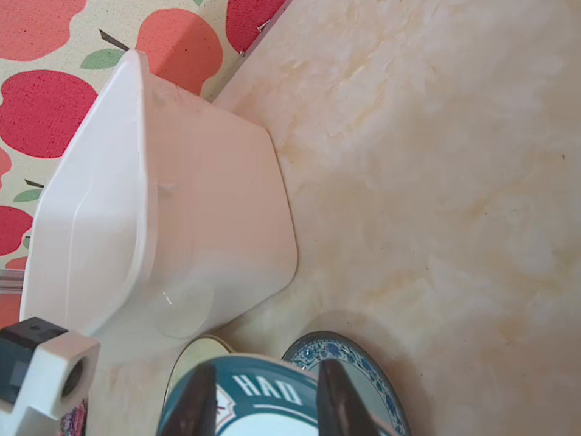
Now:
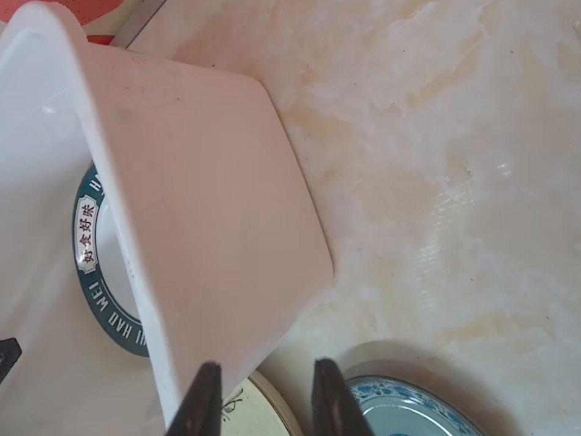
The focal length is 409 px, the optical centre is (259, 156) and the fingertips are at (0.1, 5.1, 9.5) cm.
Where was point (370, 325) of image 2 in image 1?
[318, 302]
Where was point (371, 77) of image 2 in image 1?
[328, 117]
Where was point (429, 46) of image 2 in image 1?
[359, 92]
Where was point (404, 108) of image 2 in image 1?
[345, 134]
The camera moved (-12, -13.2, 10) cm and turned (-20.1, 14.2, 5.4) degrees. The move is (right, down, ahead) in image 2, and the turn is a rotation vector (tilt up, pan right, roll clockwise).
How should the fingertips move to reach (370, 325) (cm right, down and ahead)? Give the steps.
Match in image 1: (318, 302)
Lens distortion: small
Corrected for the turn = (318, 302) rotated by (20.1, -14.2, -5.4) degrees = (221, 151)
Shift in y = 151 - 325 = -174 px
Pixels from centre = 151 - 156 = -5 px
Depth = (focal length · move down - pixels from centre · move ahead) / shift = (409 · (-13.2) - (-5) · 10) / (-174) = (-5398.8 - (-50)) / (-174) = -5348.8 / (-174) = 30.7 cm
Right of the camera ≈ 8.3 cm
Down from the camera ≈ 11.8 cm
From the fingertips = (right, down, depth) - fingertips = (8.3, 11.8, 30.7) - (0.1, 5.1, 9.5) = (8.2, 6.7, 21.2) cm
If I closed now, would that point be between the fingertips? no
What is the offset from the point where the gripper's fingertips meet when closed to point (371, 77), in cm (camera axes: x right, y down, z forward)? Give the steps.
Match in image 1: (328, 117)
Lens distortion: small
Corrected for the turn = (328, 117) rotated by (20.1, -14.2, -5.4) degrees = (215, -41)
Shift in x = 215 - 371 = -156 px
Pixels from centre = 215 - 259 = -44 px
Depth = (focal length · move right - pixels from centre · move ahead) / shift = (409 · (-12) - (-44) · 10) / (-156) = (-4908 - (-440)) / (-156) = -4468 / (-156) = 28.6 cm
Right of the camera ≈ 7.9 cm
Down from the camera ≈ -5.2 cm
From the fingertips = (right, down, depth) - fingertips = (7.9, -5.2, 28.6) - (0.1, 5.1, 9.5) = (7.8, -10.3, 19.1) cm
If I closed now, would that point be between the fingertips? no
